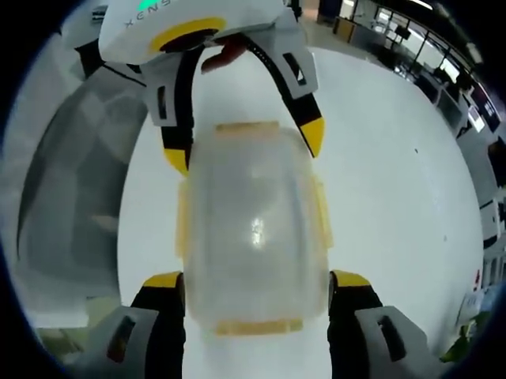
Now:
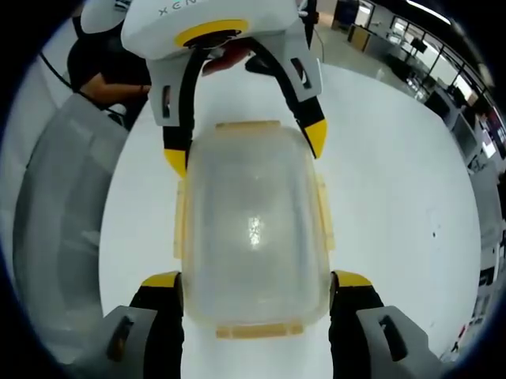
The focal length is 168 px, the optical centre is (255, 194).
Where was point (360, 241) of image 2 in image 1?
[349, 136]
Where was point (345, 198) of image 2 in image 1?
[331, 112]
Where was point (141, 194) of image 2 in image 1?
hidden
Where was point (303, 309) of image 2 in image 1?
moved
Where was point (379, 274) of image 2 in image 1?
[374, 161]
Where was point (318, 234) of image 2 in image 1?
moved
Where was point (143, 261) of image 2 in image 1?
hidden
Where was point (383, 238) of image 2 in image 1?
[368, 138]
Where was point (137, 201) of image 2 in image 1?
hidden
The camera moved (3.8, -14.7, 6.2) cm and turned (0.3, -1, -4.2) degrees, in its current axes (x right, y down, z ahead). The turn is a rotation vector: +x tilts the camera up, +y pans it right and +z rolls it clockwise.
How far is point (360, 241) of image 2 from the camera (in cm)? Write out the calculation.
Same point in image 1: (349, 136)
Lens distortion: too large to triangulate
Depth by eye ≈ 17.9 cm
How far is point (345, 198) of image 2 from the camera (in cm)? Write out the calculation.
Same point in image 1: (331, 112)
Lens distortion: too large to triangulate
Depth by eye ≈ 20.1 cm
